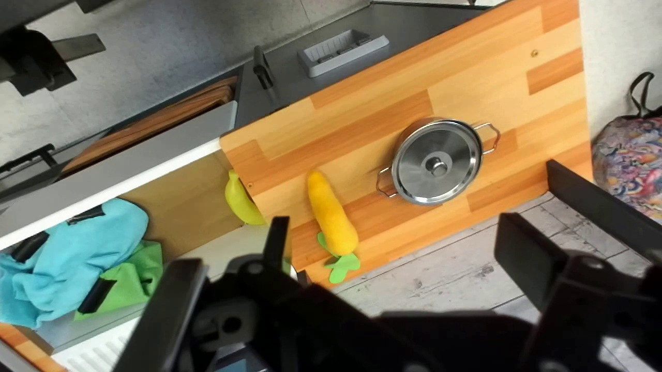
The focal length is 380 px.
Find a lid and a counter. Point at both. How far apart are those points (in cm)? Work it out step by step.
Lid: at (436, 166), depth ≈ 39.9 cm
Counter: at (476, 77), depth ≈ 40.1 cm
Offset in the image plane ≈ 10.3 cm
Depth offset = 40.1 − 39.9 = 0.2 cm
Total distance = √(offset in the image plane² + depth offset²) = √(10.3² + 0.2²) = 10.3 cm
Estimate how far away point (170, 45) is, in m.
0.861
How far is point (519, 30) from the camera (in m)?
0.386
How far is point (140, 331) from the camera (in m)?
0.083
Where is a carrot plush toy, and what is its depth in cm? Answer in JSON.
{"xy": [331, 220], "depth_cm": 41.3}
